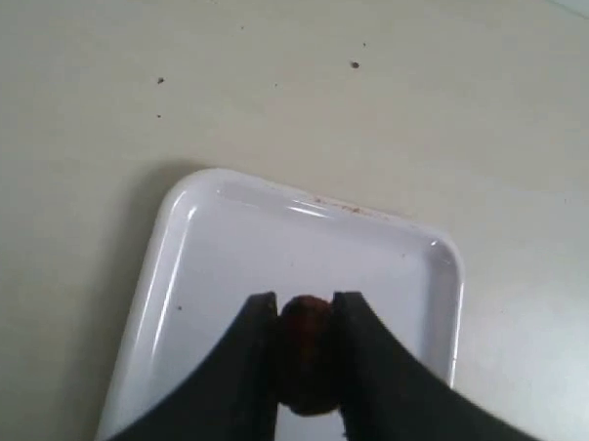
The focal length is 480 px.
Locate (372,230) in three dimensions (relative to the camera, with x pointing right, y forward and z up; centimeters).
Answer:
(4.8, 29.8, -0.6)

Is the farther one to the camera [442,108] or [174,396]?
[442,108]

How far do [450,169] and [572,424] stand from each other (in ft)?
0.674

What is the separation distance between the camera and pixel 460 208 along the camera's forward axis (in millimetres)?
332

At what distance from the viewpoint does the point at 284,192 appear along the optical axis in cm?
27.1

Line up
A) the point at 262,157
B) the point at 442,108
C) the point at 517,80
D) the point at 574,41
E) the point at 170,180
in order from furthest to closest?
the point at 574,41 > the point at 517,80 > the point at 442,108 > the point at 262,157 > the point at 170,180

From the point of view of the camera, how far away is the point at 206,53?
270 mm

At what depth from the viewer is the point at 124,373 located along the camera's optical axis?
0.231m

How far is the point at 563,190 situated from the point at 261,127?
24.8cm

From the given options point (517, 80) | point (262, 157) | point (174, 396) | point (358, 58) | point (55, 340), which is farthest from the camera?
point (517, 80)

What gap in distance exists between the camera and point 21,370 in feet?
0.726

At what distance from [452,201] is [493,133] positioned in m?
0.067

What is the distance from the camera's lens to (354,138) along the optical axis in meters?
0.303

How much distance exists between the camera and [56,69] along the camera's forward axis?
0.238m

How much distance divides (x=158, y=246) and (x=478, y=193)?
22.3 centimetres

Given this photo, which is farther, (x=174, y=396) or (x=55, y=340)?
(x=55, y=340)

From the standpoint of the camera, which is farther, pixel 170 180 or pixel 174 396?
pixel 170 180

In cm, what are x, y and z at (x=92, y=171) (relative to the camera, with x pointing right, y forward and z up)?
(-10.0, 24.0, 2.5)

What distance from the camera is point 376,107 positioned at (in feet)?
1.025

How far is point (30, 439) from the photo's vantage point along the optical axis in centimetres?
22.0

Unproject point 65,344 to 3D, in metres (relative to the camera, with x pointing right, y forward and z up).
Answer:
(-0.106, 0.229, -0.058)

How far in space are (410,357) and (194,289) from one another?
18.2cm

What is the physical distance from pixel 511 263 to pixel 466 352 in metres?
0.073
